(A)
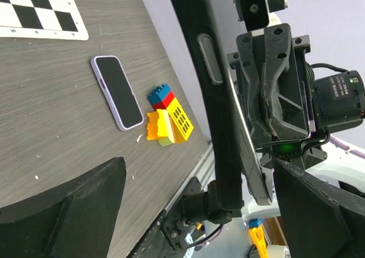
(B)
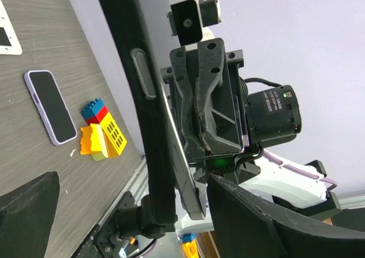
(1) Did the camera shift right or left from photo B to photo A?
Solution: left
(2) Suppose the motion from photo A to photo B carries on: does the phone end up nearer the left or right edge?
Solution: left
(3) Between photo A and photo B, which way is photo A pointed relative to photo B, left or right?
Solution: left
